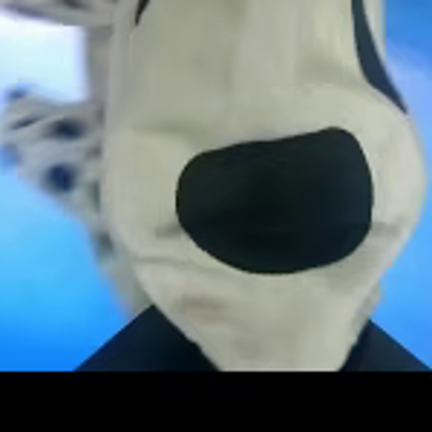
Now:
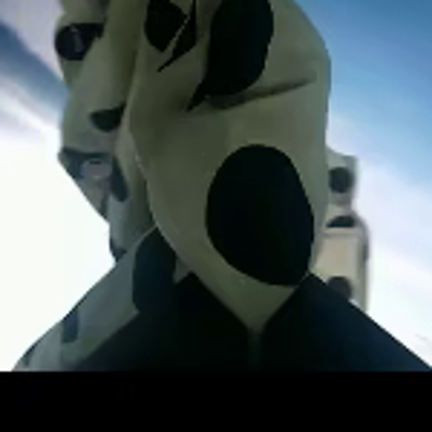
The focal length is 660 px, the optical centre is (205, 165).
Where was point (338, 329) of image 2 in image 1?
on the gripper
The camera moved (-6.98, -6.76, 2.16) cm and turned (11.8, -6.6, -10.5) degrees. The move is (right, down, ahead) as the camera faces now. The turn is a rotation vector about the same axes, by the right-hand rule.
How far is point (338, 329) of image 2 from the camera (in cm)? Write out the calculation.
Match in image 1: it moves with the camera, so can't triangulate
Estimated depth ~ 11.3 cm
